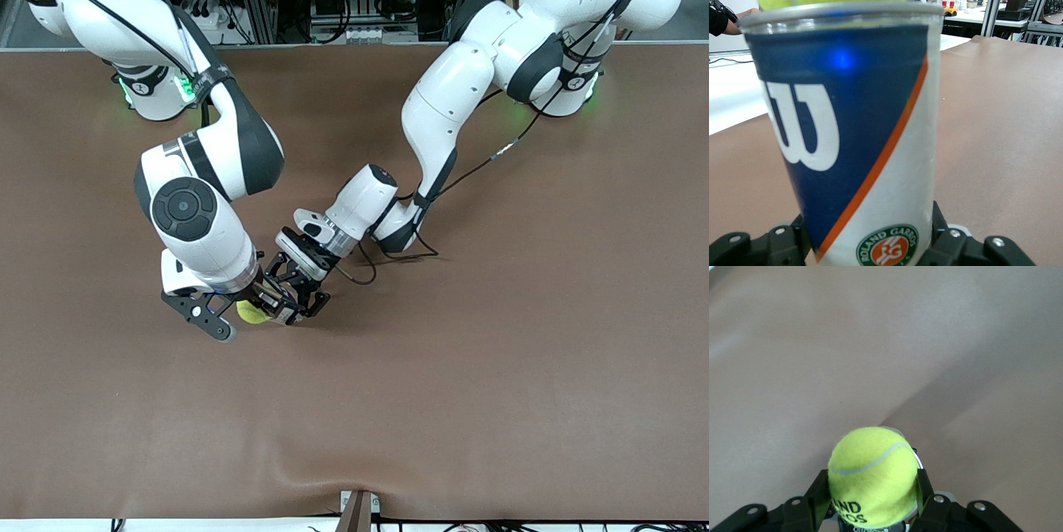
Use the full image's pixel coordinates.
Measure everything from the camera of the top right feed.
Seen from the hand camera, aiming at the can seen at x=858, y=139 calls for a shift up.
